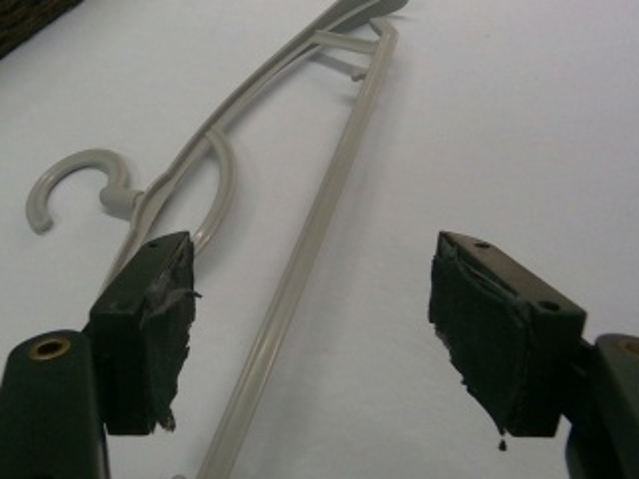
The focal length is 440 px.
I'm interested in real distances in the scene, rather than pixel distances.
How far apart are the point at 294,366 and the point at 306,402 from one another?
16 mm

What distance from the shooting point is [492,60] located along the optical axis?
0.935ft

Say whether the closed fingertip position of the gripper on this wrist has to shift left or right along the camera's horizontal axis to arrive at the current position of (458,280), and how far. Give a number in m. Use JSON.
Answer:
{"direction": "right", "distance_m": 0.031}

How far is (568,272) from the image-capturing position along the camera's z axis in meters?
0.204

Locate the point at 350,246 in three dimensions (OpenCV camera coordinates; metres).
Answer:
(0.015, 0.003, 0.217)

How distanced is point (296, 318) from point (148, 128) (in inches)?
6.51

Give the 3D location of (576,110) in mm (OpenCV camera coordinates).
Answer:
(143, -72, 257)

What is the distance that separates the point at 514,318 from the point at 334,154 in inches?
7.34

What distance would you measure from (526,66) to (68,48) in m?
0.336

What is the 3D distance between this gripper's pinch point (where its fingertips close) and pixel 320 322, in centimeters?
9.0

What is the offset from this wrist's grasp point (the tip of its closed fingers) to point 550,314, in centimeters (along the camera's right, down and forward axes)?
(3.8, 0.5, -4.1)

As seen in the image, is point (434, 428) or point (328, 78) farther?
point (328, 78)

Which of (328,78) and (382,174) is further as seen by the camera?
(328,78)

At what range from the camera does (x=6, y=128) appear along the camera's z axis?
0.935 feet

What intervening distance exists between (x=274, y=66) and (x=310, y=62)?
0.025 metres

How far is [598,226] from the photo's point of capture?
0.708 ft

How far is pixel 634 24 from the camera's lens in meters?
0.294

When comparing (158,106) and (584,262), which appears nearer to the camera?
(584,262)

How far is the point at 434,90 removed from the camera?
0.273m

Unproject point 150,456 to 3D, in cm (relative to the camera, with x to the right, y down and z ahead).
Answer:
(-6.9, 8.9, 17.1)

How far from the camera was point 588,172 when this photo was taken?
0.764 feet

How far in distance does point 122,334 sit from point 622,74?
1.020 ft

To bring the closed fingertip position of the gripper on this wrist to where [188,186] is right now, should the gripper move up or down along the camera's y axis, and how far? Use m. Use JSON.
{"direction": "up", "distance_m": 0.037}

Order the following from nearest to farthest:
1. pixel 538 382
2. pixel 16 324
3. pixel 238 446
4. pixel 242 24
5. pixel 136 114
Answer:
pixel 538 382 → pixel 238 446 → pixel 16 324 → pixel 136 114 → pixel 242 24

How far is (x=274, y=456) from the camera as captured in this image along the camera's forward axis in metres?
0.169

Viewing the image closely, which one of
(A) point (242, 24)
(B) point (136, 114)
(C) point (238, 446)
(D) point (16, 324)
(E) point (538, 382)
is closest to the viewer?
(E) point (538, 382)

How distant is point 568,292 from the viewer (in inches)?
7.82
